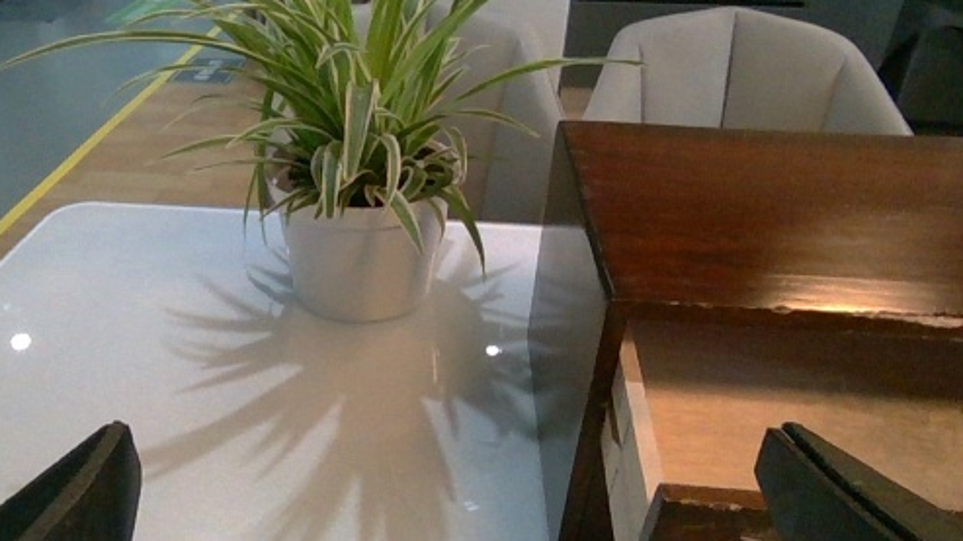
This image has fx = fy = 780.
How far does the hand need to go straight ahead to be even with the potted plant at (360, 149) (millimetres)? about 365mm
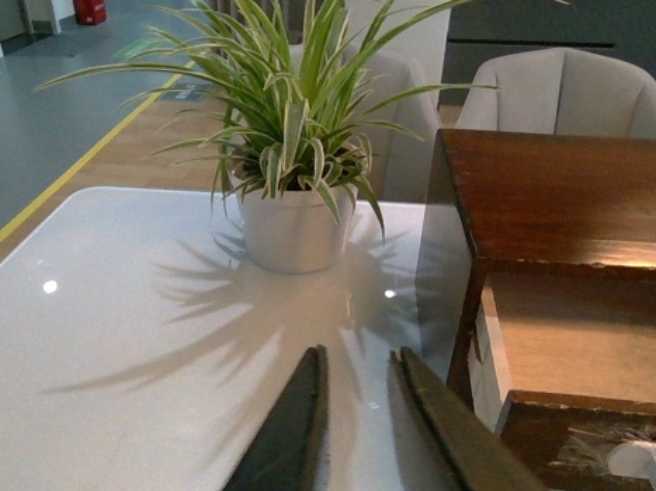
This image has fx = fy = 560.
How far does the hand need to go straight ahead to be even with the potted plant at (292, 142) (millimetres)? about 377mm
